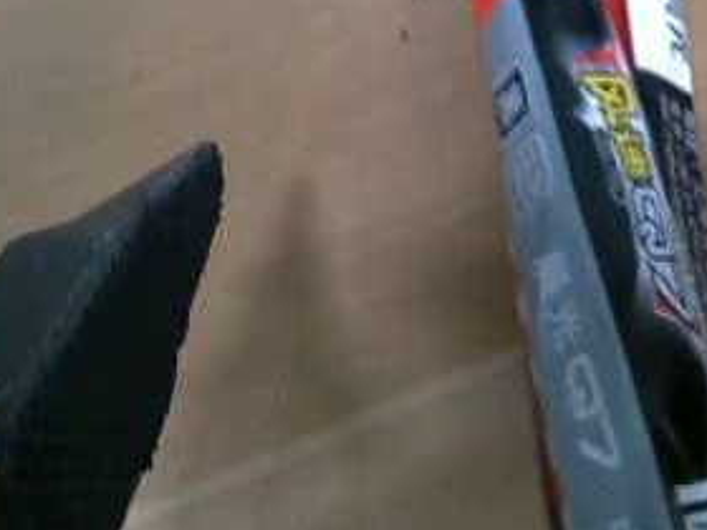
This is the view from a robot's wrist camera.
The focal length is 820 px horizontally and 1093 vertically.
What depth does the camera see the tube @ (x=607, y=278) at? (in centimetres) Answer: 11.6 cm
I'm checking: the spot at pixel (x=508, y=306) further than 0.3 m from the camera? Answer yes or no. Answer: no
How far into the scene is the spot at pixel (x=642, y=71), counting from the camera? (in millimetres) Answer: 141 mm
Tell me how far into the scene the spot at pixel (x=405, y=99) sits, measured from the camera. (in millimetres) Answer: 174 mm
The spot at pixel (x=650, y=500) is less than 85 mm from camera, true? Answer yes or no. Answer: no
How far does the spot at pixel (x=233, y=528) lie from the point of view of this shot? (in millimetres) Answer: 155 mm
